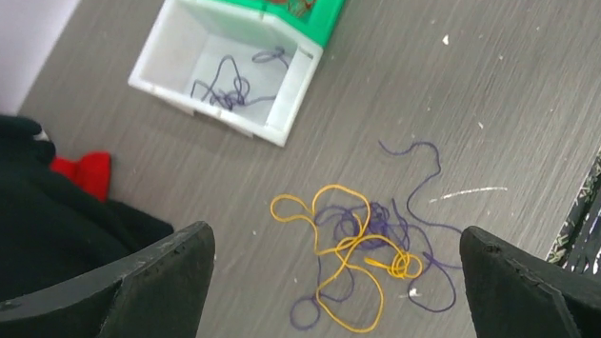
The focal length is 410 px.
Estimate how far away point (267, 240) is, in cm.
47.0
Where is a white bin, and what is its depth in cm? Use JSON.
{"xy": [214, 37], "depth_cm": 52.6}
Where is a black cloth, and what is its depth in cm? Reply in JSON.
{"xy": [29, 232], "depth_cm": 36.3}
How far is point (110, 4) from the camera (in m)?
0.582
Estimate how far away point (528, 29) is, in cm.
44.4
